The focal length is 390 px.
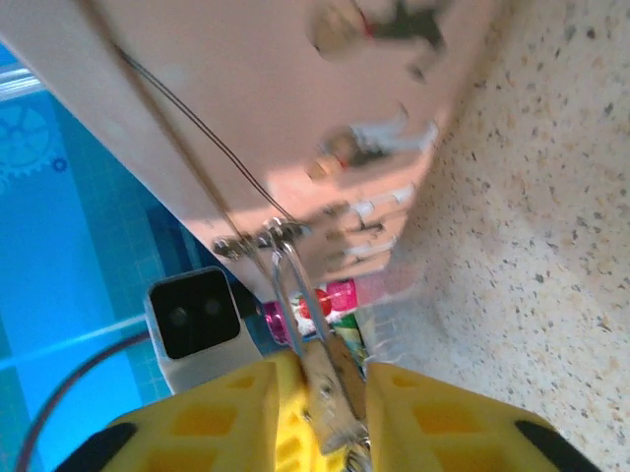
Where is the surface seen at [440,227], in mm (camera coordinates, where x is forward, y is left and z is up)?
(188, -61, 6)

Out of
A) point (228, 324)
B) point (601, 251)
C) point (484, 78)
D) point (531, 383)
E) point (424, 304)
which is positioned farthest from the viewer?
point (424, 304)

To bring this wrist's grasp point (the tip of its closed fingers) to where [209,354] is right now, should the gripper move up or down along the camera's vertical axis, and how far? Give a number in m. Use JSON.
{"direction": "down", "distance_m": 0.024}

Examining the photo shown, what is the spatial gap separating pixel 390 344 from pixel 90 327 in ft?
1.927

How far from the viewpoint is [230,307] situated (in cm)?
20.9

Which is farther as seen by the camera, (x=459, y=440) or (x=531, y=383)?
(x=531, y=383)

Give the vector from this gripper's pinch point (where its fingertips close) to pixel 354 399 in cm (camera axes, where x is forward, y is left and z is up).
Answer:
(1.2, -0.9, -0.9)

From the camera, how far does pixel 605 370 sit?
10.9 centimetres

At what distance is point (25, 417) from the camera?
683 mm

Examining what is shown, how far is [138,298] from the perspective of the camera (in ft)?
2.355

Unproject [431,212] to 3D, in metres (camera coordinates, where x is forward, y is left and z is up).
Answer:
(0.193, -0.058, 0.014)

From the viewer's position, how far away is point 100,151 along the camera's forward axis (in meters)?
0.734

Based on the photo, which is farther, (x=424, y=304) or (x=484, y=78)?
(x=424, y=304)

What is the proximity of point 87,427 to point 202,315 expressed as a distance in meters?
0.675

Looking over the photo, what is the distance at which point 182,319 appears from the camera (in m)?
0.194

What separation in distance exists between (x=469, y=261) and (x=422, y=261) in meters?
0.056

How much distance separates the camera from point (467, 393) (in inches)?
2.88

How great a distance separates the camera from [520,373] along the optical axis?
15.6 cm

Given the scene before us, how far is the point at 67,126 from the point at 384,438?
860 millimetres

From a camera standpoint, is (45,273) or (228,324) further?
(45,273)

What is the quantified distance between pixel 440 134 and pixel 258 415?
12.8 centimetres

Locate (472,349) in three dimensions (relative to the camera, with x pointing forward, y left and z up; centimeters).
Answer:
(19.5, -8.0, -5.6)

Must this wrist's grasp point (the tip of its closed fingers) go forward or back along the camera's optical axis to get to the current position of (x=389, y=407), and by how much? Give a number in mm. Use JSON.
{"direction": "back", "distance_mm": 24}

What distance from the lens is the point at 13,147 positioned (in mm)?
719

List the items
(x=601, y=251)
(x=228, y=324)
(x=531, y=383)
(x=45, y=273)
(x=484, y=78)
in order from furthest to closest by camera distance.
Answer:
(x=45, y=273)
(x=228, y=324)
(x=531, y=383)
(x=484, y=78)
(x=601, y=251)

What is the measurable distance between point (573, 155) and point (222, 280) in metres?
0.169

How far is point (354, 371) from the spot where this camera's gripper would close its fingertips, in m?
0.020
